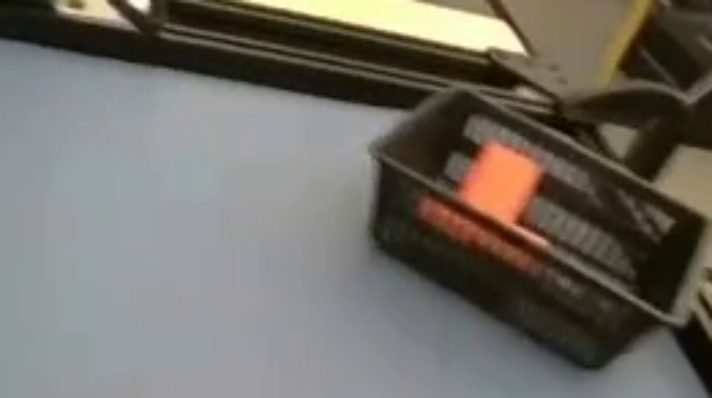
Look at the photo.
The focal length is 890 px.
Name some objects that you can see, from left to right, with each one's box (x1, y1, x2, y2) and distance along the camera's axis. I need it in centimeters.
- black plastic basket: [371, 90, 709, 368]; 46.5 cm
- orange block: [458, 144, 543, 226]; 45.2 cm

